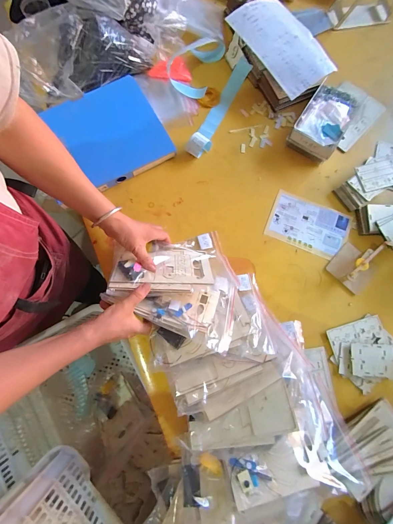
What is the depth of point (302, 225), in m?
0.654
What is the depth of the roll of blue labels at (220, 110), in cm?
68.7
